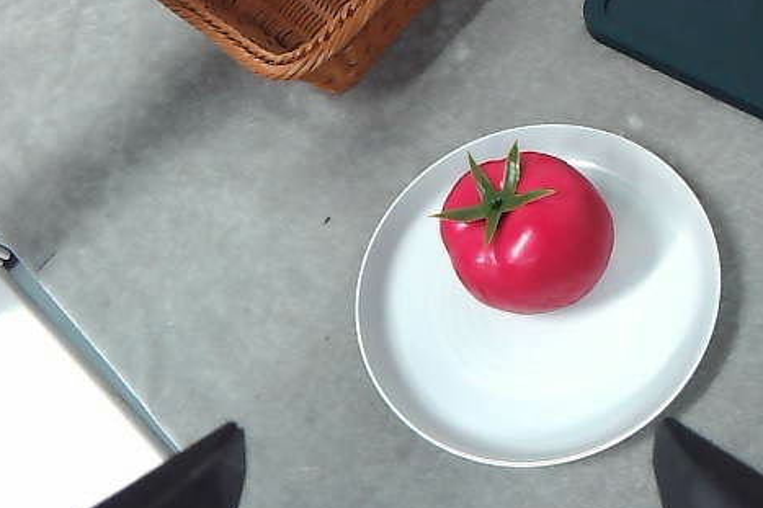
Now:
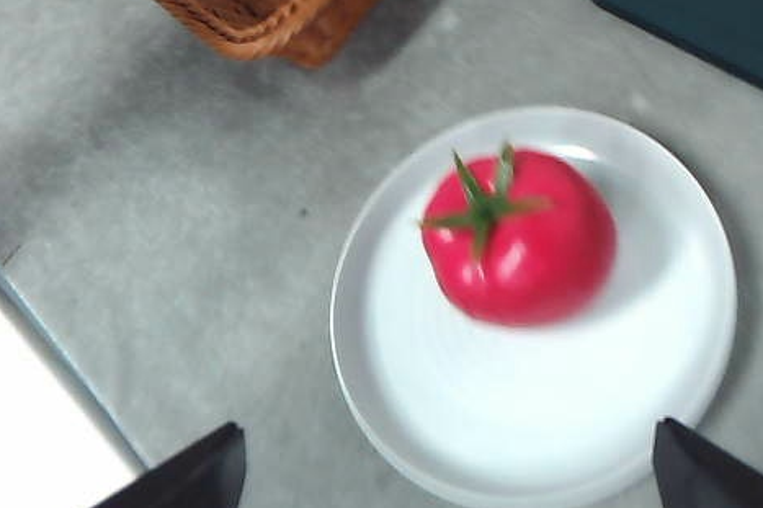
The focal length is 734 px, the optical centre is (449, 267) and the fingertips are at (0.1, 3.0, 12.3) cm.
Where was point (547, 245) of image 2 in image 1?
[554, 230]
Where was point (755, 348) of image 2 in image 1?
[739, 329]
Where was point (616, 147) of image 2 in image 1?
[614, 157]
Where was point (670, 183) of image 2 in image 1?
[663, 186]
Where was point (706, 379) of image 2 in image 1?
[698, 352]
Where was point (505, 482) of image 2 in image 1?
[516, 447]
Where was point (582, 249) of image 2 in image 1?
[584, 236]
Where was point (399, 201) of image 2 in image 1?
[416, 208]
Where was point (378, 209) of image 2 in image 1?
[397, 215]
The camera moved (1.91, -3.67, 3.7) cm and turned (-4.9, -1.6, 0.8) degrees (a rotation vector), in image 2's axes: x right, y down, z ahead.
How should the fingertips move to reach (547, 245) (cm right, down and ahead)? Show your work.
Same point in image 1: (554, 230)
Lens distortion: small
Corrected for the turn = (554, 230) rotated by (4.9, 1.6, -0.8) degrees = (575, 165)
Disparity in y = 165 - 245 = -80 px
Pixels from centre = 165 - 267 = -102 px
Depth = (focal length * move down - pixels from centre * move ahead) / disparity = (734 * (-3.67) - (-102) * 3.7) / (-80) = (-2693.78 - (-377.4)) / (-80) = -2316.38 / (-80) = 29.0 cm
Right of the camera = (x - centre x) * depth / focal length = (547 - 449) * 29.0 / 734 = 3.9 cm
Down from the camera = (y - centre y) * depth / focal length = (245 - 267) * 29.0 / 734 = -0.9 cm
Offset = (right, down, depth) - fingertips = (3.9, -0.9, 29.0) - (0.1, 3.0, 12.3) = (3.8, -3.9, 16.7) cm
Between the fingers? no
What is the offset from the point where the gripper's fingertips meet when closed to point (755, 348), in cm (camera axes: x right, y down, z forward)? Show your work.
Same point in image 1: (739, 329)
Lens distortion: small
Corrected for the turn = (739, 329) rotated by (4.9, 1.6, -0.8) degrees = (762, 262)
Disparity in y = 262 - 348 = -86 px
Pixels from centre = 262 - 267 = -5 px
Depth = (focal length * move down - pixels from centre * move ahead) / disparity = (734 * (-3.67) - (-5) * 3.7) / (-86) = (-2693.78 - (-18.5)) / (-86) = -2675.28 / (-86) = 31.1 cm
Right of the camera = (x - centre x) * depth / focal length = (755 - 449) * 31.1 / 734 = 13.0 cm
Down from the camera = (y - centre y) * depth / focal length = (348 - 267) * 31.1 / 734 = 3.4 cm
Offset = (right, down, depth) - fingertips = (13.0, 3.4, 31.1) - (0.1, 3.0, 12.3) = (12.9, 0.4, 18.8) cm
Between the fingers? no
